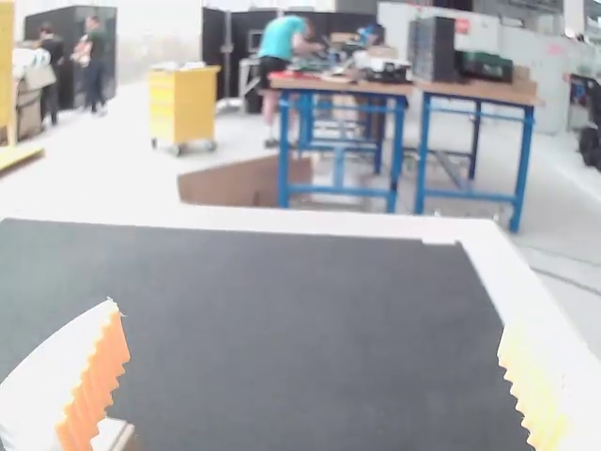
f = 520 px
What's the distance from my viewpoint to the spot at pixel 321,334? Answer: 650 mm
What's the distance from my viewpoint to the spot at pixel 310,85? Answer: 2919 mm
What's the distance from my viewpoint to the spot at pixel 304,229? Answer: 1014 mm
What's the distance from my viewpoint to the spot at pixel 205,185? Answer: 3110 mm
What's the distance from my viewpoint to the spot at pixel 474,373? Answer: 566 mm
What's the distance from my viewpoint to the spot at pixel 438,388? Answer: 540 mm
